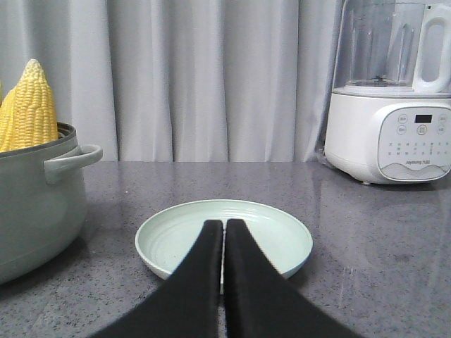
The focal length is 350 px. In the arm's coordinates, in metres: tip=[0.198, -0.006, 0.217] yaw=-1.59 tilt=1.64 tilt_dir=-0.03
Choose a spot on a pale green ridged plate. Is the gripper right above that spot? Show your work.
Pale green ridged plate: pixel (282, 239)
Going straight down, the gripper lands: below the image
Error right in the image ~ 0.071 m
Error up in the image ~ 0.262 m
Image right, in the arm's axes = (cos(yaw), sin(yaw)) = (cos(-1.59), sin(-1.59)) = (-0.019, -1.000)
Image up, in the arm's axes = (-sin(yaw), cos(yaw)) = (1.000, -0.019)
Move = error right * image right + error up * image up = 0.071 * (-0.019, -1.000) + 0.262 * (1.000, -0.019) = (0.261, -0.076) m
New position = tip + move = (0.198, -0.006) + (0.261, -0.076) = (0.459, -0.082) m
Length of the move = sqrt(0.261**2 + (-0.076)**2) = 0.272 m
Lined up (within 0.02 m)? 0.272 >= 0.02, so no
